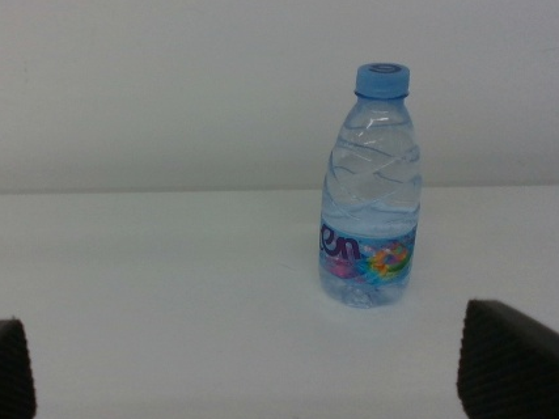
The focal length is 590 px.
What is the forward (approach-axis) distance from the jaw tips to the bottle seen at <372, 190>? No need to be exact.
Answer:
approximately 26 cm
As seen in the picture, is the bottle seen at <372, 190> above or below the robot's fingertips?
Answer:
above
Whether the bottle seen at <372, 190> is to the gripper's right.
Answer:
yes
